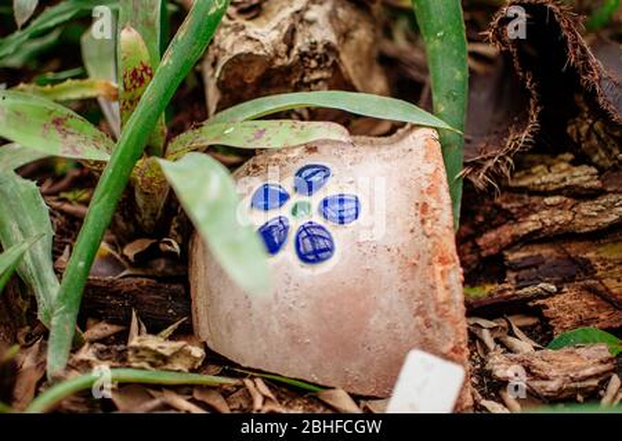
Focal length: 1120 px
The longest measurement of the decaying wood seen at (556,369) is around 2.5 inches.
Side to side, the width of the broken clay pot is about 5.6 inches.
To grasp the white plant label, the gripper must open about 1.2 inches.
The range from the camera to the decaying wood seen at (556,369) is 22.6 inches.
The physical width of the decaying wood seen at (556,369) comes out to 0.9 inches.
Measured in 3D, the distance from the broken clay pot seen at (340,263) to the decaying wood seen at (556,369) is 5.0 inches.
